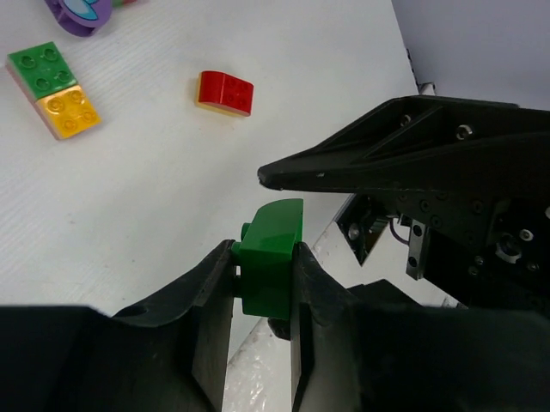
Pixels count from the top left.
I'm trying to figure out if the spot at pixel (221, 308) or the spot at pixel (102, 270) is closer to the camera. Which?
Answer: The spot at pixel (221, 308)
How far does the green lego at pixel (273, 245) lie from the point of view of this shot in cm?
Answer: 12.4cm
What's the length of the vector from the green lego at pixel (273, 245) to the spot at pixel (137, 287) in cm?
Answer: 26.6cm
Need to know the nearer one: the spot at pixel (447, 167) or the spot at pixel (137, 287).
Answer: The spot at pixel (447, 167)
